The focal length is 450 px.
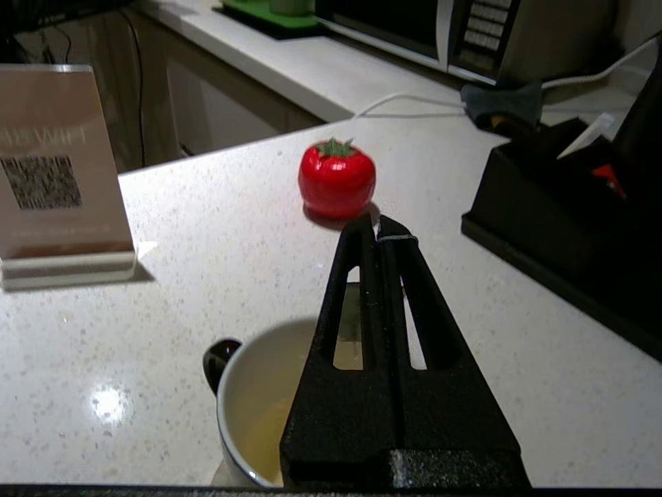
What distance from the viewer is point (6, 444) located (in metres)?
0.26

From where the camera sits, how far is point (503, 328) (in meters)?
0.36

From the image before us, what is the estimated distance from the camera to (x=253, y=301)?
36.0 cm

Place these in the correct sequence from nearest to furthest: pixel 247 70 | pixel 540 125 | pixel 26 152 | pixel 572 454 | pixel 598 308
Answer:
pixel 572 454 → pixel 26 152 → pixel 598 308 → pixel 540 125 → pixel 247 70

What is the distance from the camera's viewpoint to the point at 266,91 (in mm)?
891

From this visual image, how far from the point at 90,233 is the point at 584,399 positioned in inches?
15.59

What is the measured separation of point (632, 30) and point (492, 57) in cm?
34.9

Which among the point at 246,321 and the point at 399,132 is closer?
the point at 246,321

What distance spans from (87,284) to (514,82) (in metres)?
0.71

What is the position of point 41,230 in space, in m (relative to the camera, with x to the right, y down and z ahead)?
(-0.226, -0.014, 0.350)

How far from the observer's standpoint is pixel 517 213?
0.40 meters

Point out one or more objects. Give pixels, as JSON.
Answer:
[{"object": "grey-green tea bag", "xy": [349, 313]}]

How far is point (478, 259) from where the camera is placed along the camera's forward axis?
42.8cm

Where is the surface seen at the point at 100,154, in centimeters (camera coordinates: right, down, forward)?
(-16.6, -6.8, 32.4)

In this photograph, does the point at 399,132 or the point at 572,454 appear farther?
the point at 399,132

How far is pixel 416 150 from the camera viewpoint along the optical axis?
59.8cm

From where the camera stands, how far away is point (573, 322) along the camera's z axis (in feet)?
1.23

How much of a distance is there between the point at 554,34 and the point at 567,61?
0.335 feet
